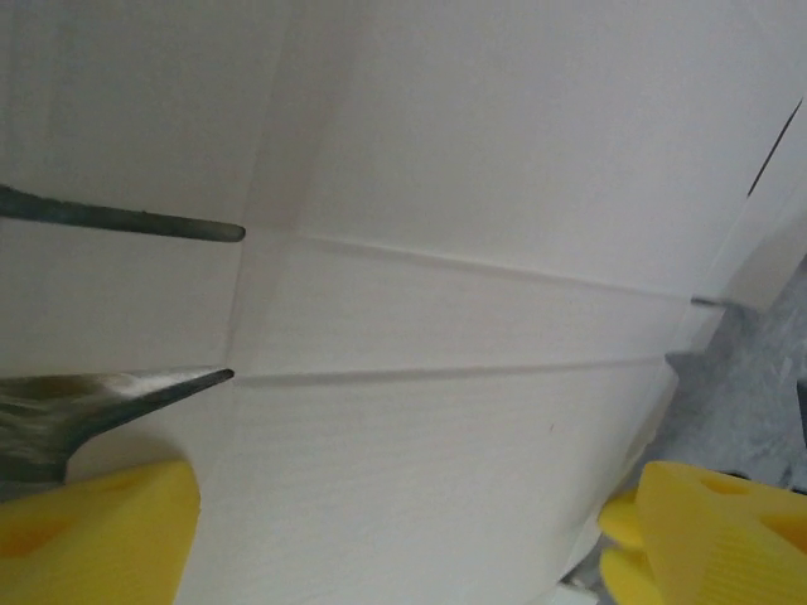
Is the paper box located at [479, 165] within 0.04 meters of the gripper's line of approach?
no
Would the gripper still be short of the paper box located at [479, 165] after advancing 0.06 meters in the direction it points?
no
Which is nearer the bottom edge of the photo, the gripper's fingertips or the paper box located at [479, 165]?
the gripper's fingertips
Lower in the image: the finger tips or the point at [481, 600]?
the point at [481, 600]
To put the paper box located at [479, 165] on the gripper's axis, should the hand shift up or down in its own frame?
up
